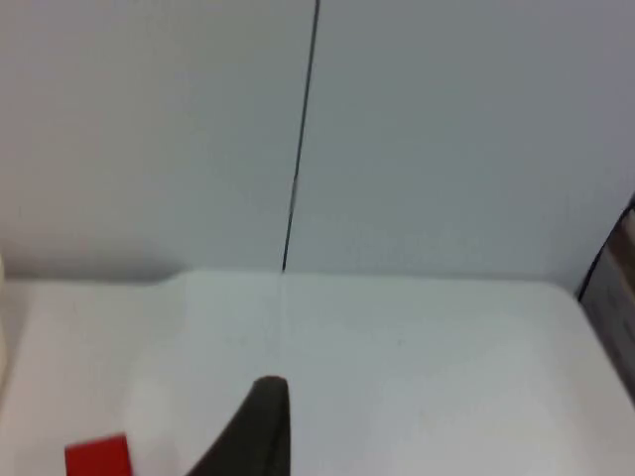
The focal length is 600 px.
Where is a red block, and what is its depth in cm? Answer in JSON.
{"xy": [97, 458], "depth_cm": 48.2}
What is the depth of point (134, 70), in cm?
53.6
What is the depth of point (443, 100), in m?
0.58
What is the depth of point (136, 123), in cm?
57.6
